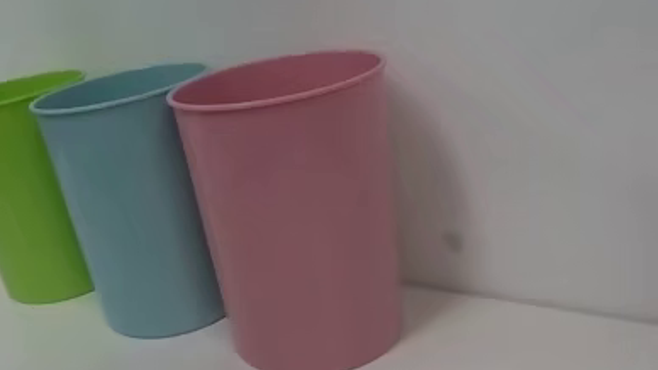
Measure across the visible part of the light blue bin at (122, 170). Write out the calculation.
Real span ≈ 26.5 cm
Edge pixels: (115, 73), (167, 335)
Span in the image = sqrt((167 - 115)^2 + (335 - 73)^2) = 267 px
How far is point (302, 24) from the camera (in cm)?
57.7
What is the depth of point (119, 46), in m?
0.721
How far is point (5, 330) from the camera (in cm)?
69.4
